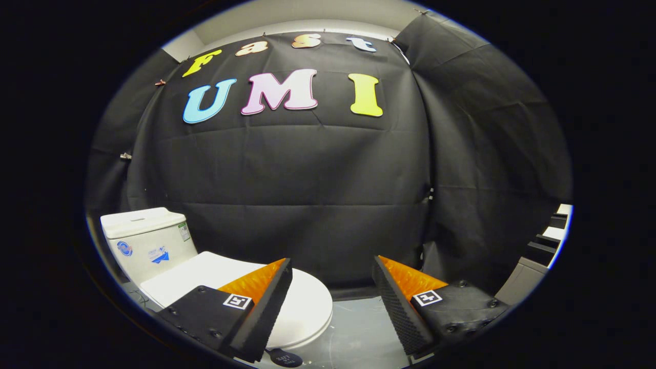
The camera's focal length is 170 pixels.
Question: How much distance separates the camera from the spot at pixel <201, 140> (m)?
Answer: approx. 0.602 metres

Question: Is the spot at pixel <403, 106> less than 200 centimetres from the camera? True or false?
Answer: true

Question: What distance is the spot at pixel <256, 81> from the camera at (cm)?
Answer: approx. 63.2 centimetres

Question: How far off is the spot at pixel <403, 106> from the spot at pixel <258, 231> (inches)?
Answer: approx. 39.5 inches

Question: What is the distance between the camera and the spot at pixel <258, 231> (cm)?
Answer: approx. 65.9 centimetres

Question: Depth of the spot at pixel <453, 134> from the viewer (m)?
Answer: approx. 0.595 metres

